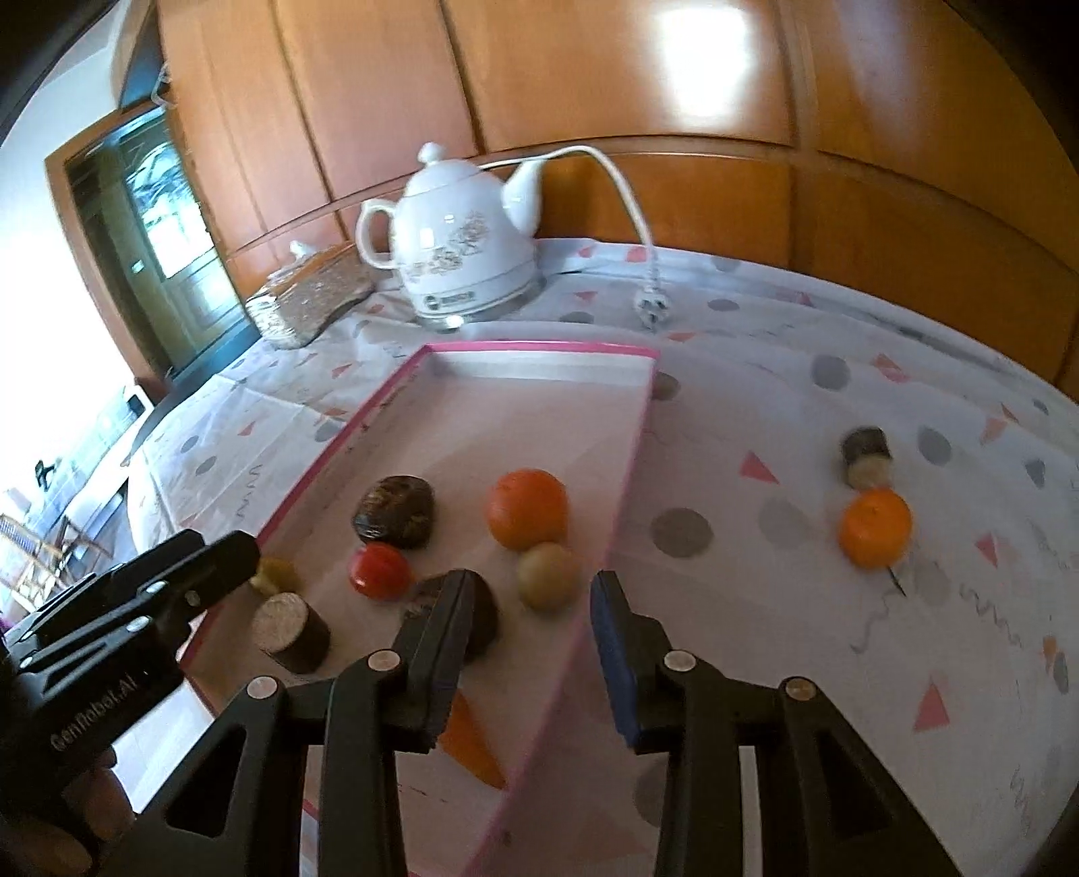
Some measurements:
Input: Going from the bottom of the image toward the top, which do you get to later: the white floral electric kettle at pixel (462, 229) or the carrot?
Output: the white floral electric kettle
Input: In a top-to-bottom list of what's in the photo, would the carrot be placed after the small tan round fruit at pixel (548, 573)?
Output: yes
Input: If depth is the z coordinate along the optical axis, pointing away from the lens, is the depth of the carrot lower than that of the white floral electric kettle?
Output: yes
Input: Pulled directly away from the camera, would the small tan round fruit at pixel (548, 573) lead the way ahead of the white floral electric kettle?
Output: no
